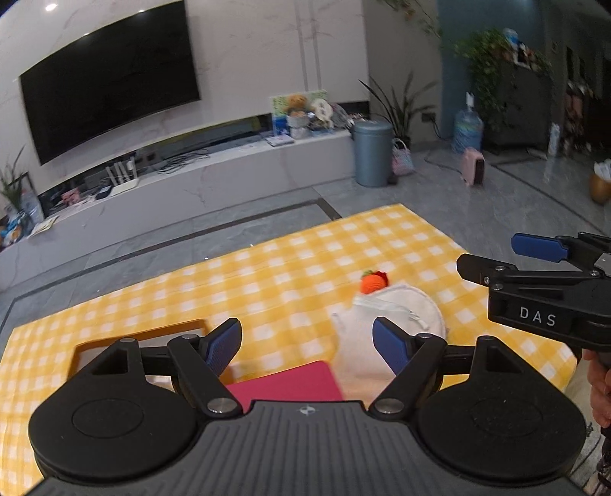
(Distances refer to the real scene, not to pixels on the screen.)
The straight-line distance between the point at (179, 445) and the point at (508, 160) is 112 in.
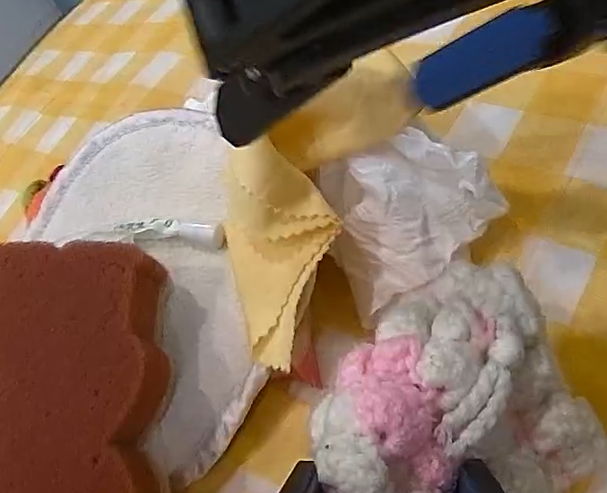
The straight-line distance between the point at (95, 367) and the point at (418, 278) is 4 in.
